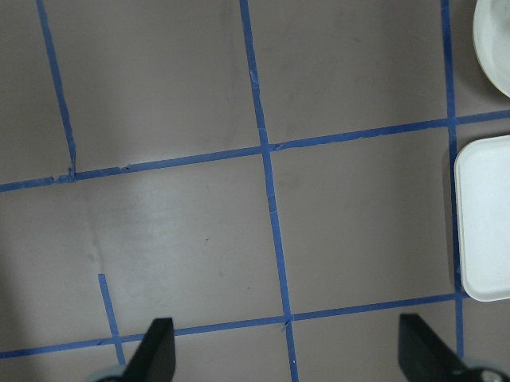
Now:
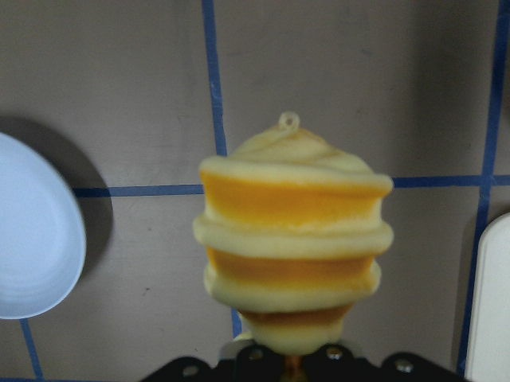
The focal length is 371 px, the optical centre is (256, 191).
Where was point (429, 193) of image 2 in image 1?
[413, 135]
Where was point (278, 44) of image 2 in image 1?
[296, 39]
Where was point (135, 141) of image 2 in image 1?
[195, 119]
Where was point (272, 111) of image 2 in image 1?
[296, 86]
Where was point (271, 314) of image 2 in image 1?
on the gripper
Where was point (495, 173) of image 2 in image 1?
[456, 115]
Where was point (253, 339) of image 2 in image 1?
on the gripper
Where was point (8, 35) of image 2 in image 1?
[99, 50]
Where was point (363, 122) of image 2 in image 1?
[361, 88]
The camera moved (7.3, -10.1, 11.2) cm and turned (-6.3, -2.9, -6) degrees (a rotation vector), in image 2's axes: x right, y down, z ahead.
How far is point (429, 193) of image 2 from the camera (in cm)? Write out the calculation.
In image 1: (413, 135)
Lens distortion: small
With the camera's turn undone = (413, 135) rotated by (6.3, 2.9, 6) degrees = (447, 109)
Disparity in y = 109 - 193 = -84 px
Pixels from centre = 109 - 191 = -82 px
Depth = (focal length * move down - pixels from centre * move ahead) / disparity = (371 * (-10.1) - (-82) * 11.2) / (-84) = (-3747.1 - (-918.4)) / (-84) = -2828.7 / (-84) = 33.7 cm
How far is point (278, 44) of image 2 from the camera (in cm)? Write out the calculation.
In image 1: (296, 39)
Lens distortion: small
With the camera's turn undone = (296, 39) rotated by (6.3, 2.9, 6) degrees = (337, -6)
Disparity in x = 337 - 278 = 59 px
Pixels from centre = 337 - 256 = 81 px
Depth = (focal length * move right - pixels from centre * move ahead) / disparity = (371 * 7.3 - 81 * 11.2) / 59 = (2708.3 - 907.2) / 59 = 1801.1 / 59 = 30.5 cm
